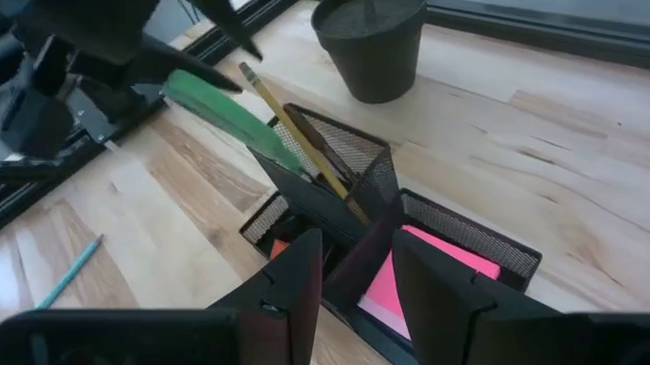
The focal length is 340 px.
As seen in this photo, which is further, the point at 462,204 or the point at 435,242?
the point at 462,204

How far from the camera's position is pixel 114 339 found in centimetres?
3.6

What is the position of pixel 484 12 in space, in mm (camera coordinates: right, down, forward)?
(199, -212, 419)

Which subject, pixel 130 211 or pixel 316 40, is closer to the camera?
pixel 130 211

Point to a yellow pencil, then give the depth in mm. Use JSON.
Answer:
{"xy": [299, 135], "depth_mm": 255}

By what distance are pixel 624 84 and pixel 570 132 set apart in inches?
3.14

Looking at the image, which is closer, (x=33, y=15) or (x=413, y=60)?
(x=33, y=15)

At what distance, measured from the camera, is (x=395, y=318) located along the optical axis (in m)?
0.248

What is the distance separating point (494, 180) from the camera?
30.0cm

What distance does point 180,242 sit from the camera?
35.9 centimetres

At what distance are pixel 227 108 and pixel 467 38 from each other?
0.355m

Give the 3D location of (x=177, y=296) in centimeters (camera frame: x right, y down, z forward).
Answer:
(-14.1, 10.9, 32.1)

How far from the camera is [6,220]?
0.460m

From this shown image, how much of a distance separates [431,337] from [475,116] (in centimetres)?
32.0

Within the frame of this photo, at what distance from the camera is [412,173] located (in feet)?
1.079

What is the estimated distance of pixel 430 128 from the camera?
0.356 meters

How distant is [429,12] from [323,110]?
0.206 meters

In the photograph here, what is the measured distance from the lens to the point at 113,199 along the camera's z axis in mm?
431
